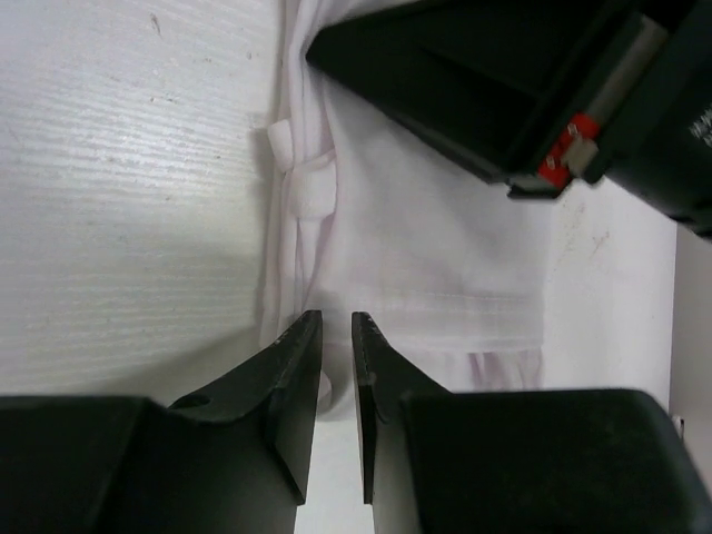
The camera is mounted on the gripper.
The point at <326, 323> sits 160 millimeters from the camera.
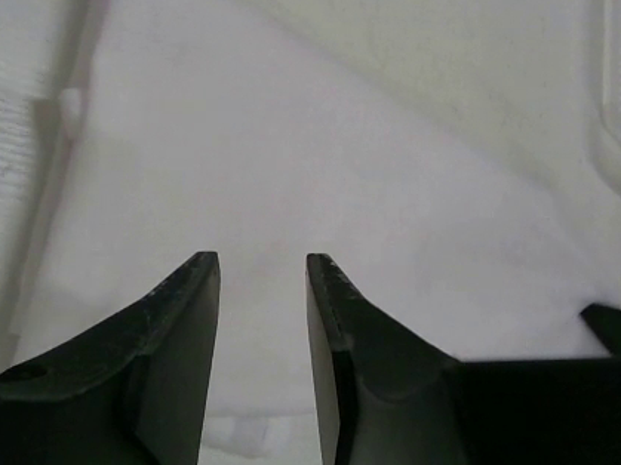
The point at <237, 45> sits 237 millimeters from the camera.
